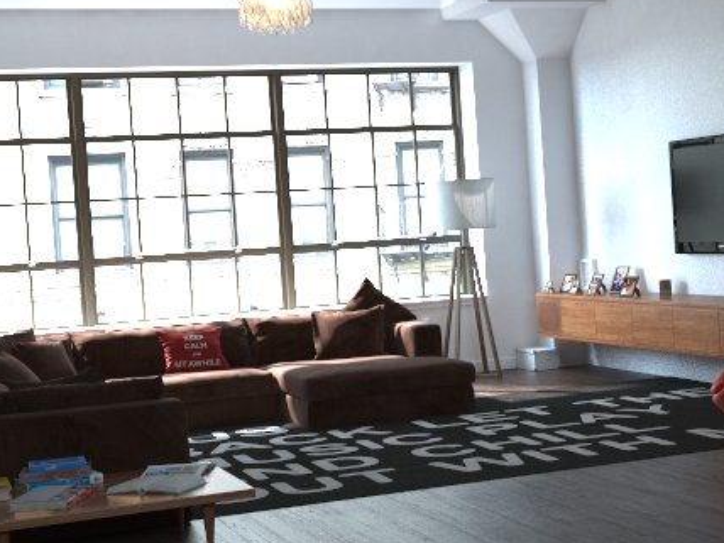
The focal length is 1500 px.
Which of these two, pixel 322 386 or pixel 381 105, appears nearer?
pixel 322 386

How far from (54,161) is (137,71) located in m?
0.93

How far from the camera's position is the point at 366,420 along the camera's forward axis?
9617 mm

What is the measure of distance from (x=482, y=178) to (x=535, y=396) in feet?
6.87

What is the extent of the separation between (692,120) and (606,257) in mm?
1775

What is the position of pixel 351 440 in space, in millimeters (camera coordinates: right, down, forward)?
(-59, 999, 8944)

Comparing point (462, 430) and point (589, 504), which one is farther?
point (462, 430)

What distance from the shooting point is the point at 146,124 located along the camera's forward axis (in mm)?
11924

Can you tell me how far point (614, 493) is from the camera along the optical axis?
264 inches

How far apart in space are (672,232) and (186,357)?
3.59m

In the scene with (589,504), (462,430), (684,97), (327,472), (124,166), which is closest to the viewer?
(589,504)

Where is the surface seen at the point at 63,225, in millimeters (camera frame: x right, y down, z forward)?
(-2244, -349, 11712)

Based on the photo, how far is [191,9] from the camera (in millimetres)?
11627

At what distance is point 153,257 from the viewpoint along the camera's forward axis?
39.1 feet

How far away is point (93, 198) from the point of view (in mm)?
11782

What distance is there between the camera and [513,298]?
1248cm

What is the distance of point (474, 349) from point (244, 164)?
94.3 inches

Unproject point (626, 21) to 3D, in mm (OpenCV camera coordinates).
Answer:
(2015, -1913, 11288)

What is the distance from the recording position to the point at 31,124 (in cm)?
1167

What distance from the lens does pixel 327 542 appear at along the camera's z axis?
20.3ft

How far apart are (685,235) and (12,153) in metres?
5.05

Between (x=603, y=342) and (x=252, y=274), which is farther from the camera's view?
(x=252, y=274)

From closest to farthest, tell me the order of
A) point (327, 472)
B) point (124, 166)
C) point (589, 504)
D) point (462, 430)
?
point (589, 504)
point (327, 472)
point (462, 430)
point (124, 166)
